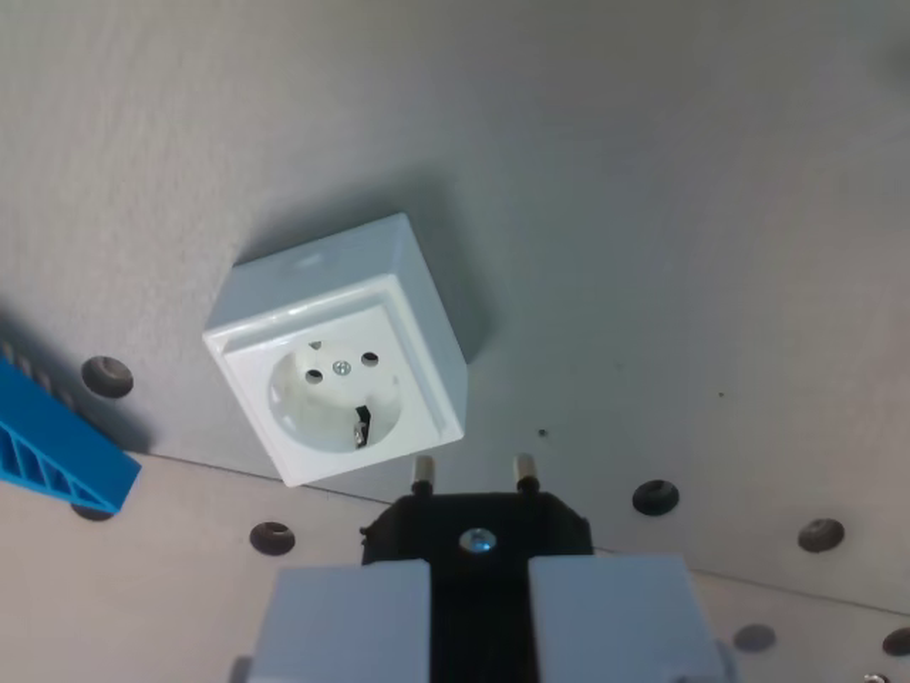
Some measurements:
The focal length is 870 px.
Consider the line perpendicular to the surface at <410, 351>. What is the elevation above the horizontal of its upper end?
58 deg
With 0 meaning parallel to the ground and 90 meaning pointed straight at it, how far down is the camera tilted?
61 deg
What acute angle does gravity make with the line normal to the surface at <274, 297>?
88 deg
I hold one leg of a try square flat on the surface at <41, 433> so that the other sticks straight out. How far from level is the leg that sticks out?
3 deg
